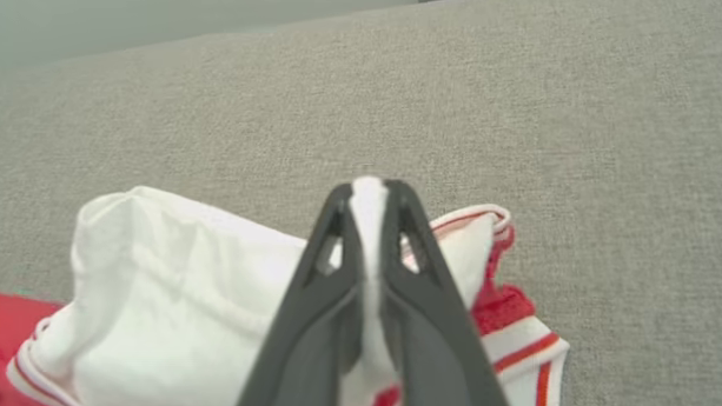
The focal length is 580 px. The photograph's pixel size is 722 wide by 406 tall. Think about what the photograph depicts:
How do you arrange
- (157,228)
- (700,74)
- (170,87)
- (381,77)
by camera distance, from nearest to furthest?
(157,228)
(700,74)
(381,77)
(170,87)

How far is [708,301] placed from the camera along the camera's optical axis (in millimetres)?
207

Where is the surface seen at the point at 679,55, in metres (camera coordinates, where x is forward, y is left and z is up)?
(0.285, -0.158, 0.073)

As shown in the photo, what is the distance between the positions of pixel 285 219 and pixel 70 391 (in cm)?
14.1

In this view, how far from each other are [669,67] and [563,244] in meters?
0.118

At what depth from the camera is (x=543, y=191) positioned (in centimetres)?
25.2

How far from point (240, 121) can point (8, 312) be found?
174 millimetres

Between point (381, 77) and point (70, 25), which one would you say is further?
point (70, 25)

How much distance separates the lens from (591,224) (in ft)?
0.776

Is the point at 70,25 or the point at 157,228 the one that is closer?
the point at 157,228

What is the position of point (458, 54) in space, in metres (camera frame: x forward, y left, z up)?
(0.333, -0.057, 0.086)

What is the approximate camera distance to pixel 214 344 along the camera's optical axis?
12.9 centimetres

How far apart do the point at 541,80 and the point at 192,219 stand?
22.0 centimetres

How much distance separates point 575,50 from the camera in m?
0.308

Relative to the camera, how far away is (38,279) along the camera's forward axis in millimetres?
304

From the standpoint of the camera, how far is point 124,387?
137 mm

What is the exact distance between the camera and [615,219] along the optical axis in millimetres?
235

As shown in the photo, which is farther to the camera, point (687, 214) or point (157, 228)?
point (687, 214)

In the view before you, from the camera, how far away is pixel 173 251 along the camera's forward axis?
0.134 m

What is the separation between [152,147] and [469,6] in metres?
0.223

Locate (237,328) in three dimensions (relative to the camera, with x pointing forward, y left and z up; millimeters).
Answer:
(127, 27, -27)

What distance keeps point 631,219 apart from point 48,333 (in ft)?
0.680

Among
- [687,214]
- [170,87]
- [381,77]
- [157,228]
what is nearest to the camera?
[157,228]
